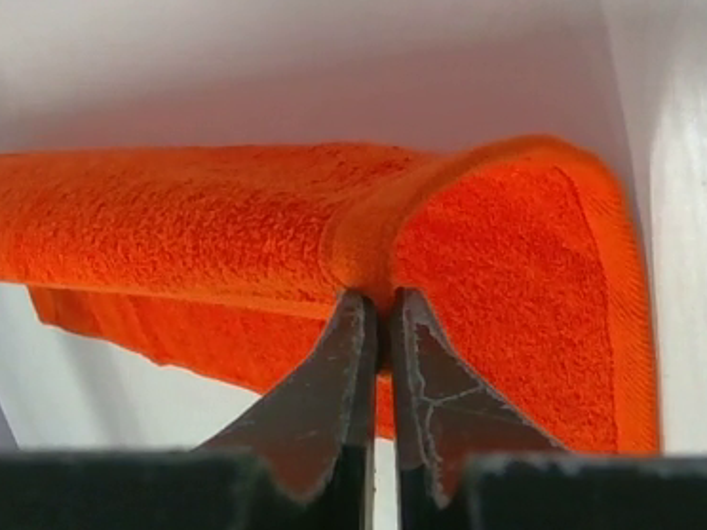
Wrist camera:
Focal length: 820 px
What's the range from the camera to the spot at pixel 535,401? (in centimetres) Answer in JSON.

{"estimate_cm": 25.7}

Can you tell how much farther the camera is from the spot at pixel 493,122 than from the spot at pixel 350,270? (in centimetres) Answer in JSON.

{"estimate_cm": 8.9}

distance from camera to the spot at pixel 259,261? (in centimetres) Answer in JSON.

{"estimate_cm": 18.0}

